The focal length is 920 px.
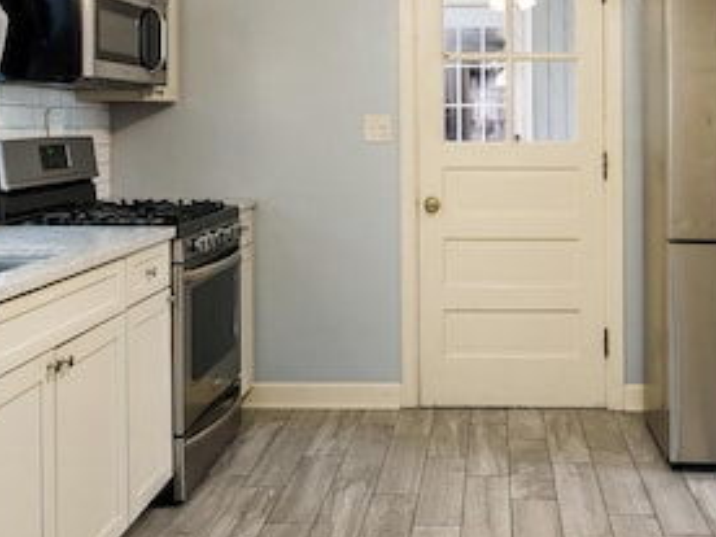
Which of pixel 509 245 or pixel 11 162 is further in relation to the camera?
pixel 509 245

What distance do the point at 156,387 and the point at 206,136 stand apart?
1.44 m

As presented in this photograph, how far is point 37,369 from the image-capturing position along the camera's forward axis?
87.0 inches

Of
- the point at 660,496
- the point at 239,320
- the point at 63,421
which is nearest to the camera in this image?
the point at 63,421

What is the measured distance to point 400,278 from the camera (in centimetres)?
402

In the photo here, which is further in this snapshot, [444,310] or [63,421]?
[444,310]

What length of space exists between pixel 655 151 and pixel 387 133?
1160 millimetres

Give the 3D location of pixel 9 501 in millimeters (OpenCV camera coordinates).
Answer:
(-729, 486, 2108)

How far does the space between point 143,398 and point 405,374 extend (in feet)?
4.82

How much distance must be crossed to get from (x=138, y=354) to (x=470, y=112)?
1.83 meters

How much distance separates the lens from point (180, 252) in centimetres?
306

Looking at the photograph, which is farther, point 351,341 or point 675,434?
point 351,341

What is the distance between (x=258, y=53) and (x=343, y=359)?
4.55 ft

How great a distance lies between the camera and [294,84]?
3.98m

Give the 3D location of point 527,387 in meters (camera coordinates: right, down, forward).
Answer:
(0.75, 0.52, 4.03)

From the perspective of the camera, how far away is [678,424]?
10.6 feet

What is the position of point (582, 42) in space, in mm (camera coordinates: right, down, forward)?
(973, -976, 3813)

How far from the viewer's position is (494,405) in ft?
13.3

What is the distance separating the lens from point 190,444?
3180 mm

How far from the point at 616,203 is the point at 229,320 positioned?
1679 millimetres

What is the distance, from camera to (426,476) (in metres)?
3.32

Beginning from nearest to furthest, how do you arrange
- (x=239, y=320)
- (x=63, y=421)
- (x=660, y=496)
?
(x=63, y=421) → (x=660, y=496) → (x=239, y=320)

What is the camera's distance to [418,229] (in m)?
4.00
